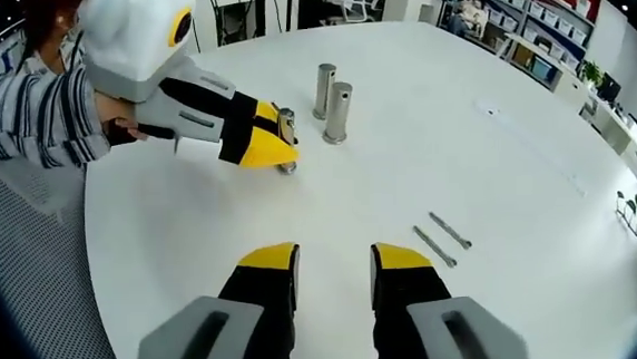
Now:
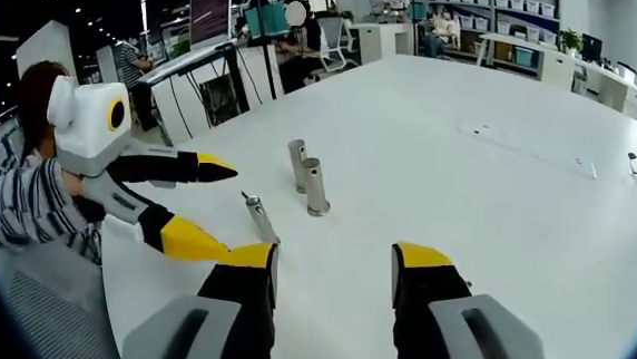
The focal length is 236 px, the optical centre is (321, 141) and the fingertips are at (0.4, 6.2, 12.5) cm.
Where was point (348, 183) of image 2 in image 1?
[366, 120]
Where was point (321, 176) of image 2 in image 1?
[348, 103]
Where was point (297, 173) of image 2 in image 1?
[319, 98]
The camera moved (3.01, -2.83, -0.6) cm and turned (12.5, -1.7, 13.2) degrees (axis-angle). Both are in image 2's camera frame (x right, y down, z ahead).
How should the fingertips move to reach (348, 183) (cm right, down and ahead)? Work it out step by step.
Match in image 1: (366, 120)
Lens distortion: small
Without the rotation = (366, 120) rotated by (-12.5, 1.7, -13.2) degrees = (373, 161)
Parallax in x = 373 - 348 = 25 px
Pixels from centre = 373 - 321 = 52 px
Depth = (focal length * move right - pixels from centre * move ahead) / parallax = (236 * 3.01 - 52 * (-0.6)) / 25 = (710.36 - (-31.2)) / 25 = 741.56 / 25 = 29.7 cm
Right of the camera = (x - centre x) * depth / focal length = (348 - 321) * 29.7 / 236 = 3.4 cm
Down from the camera = (y - centre y) * depth / focal length = (183 - 141) * 29.7 / 236 = 5.3 cm
Offset = (right, down, depth) - fingertips = (3.4, 5.3, 29.7) - (0.4, 6.2, 12.5) = (3.0, -0.9, 17.2) cm
Is that point where the fingertips would close? no
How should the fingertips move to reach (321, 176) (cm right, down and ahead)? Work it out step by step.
Match in image 1: (348, 103)
Lens distortion: small
Without the rotation = (348, 103) rotated by (-12.5, 1.7, -13.2) degrees = (351, 148)
Parallax in x = 351 - 321 = 30 px
Pixels from centre = 351 - 321 = 30 px
Depth = (focal length * move right - pixels from centre * move ahead) / parallax = (236 * 3.01 - 30 * (-0.6)) / 30 = (710.36 - (-18)) / 30 = 728.36 / 30 = 24.3 cm
Right of the camera = (x - centre x) * depth / focal length = (321 - 321) * 24.3 / 236 = 0.0 cm
Down from the camera = (y - centre y) * depth / focal length = (176 - 141) * 24.3 / 236 = 3.6 cm
Offset = (right, down, depth) - fingertips = (0.0, 3.6, 24.3) - (0.4, 6.2, 12.5) = (-0.4, -2.6, 11.8) cm
Is that point where the fingertips would close? no
